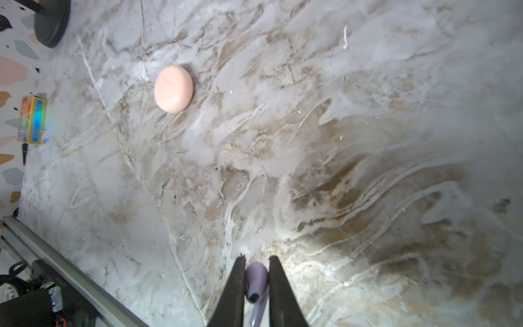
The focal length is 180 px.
how far the lavender earbud at (256, 278) from gripper fingers 0.3 inches
